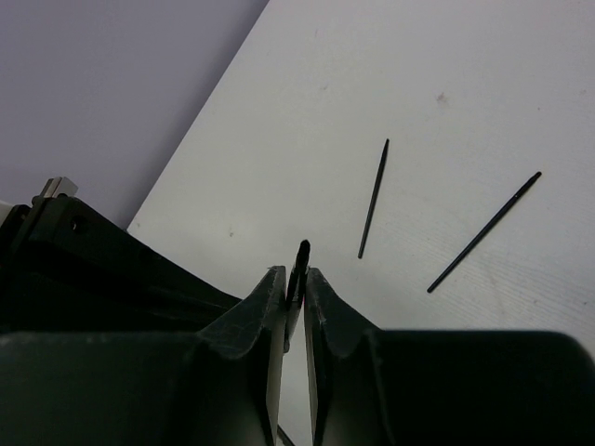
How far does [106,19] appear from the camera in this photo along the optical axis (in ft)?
2.018

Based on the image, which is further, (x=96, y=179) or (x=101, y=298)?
(x=96, y=179)

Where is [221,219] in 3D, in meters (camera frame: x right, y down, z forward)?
(-0.119, -0.003, 0.603)

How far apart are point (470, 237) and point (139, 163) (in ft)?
2.134

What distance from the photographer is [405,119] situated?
1.540ft

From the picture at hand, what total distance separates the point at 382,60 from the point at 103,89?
49.2cm

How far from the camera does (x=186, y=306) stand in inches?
6.67

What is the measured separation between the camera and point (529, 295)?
1.083ft

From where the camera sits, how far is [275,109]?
2.047ft

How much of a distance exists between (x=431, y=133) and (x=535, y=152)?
11.4 cm

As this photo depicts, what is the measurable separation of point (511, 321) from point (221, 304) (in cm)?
28.4

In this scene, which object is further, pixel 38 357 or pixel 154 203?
pixel 154 203

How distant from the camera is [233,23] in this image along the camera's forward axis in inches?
29.82

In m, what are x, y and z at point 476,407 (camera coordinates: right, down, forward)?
(0.015, 0.015, 0.029)

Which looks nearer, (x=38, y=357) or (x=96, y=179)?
(x=38, y=357)

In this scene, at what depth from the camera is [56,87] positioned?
2.013 ft

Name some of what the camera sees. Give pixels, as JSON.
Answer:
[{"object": "black stick", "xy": [299, 258]}]

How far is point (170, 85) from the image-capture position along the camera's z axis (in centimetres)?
73.2
